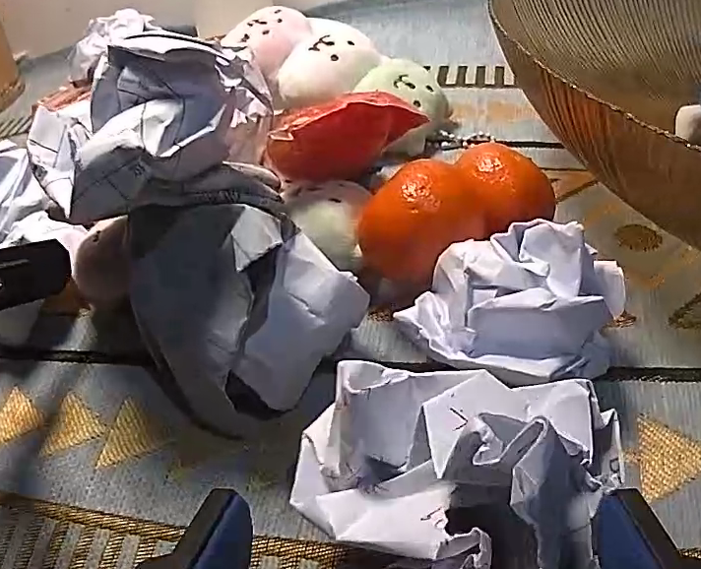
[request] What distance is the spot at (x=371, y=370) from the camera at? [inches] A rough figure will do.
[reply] 5 inches.
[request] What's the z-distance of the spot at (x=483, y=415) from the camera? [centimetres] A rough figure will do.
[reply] 11 centimetres.
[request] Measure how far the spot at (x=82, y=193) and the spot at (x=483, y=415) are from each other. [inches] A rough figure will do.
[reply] 4 inches.
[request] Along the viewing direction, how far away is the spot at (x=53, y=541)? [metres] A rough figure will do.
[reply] 0.16 metres.
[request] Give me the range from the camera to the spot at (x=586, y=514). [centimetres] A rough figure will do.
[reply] 12 centimetres.
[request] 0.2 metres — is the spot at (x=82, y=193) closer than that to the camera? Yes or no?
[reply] Yes.
